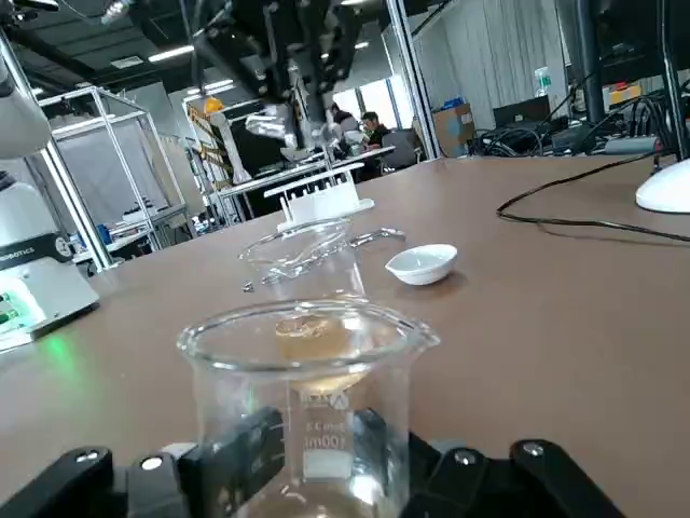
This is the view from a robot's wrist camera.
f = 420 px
### Depth to point [618, 66], please. No need to be exact.
About 102 cm.

### Checking: how far is point [648, 384] from point [83, 383]? No need to be exact.
About 48 cm.

### Give an estimate of the distance between point [253, 29] and point [618, 66]. No need to be exact.
About 105 cm.

### How far does point [177, 431] lie from the point of view of this shot? No need to be exact.
About 29 cm.

### Need the farther of point [83, 383] and point [417, 97] from the camera.
Point [417, 97].

